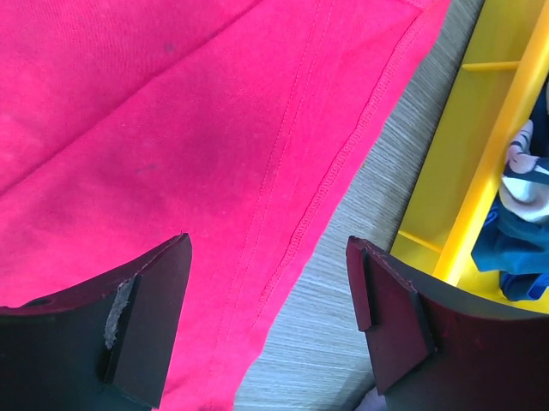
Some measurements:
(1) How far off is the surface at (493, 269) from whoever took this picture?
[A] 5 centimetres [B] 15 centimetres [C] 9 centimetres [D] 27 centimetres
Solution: D
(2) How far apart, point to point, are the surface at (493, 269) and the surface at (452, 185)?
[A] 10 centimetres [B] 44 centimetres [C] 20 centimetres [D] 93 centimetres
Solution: A
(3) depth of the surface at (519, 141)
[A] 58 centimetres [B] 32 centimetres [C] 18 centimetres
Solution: C
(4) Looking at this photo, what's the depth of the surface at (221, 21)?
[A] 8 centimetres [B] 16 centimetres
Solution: B
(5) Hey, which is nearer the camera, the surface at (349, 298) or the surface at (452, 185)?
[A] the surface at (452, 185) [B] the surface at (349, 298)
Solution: A
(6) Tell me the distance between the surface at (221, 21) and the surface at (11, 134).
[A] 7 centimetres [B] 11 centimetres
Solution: B
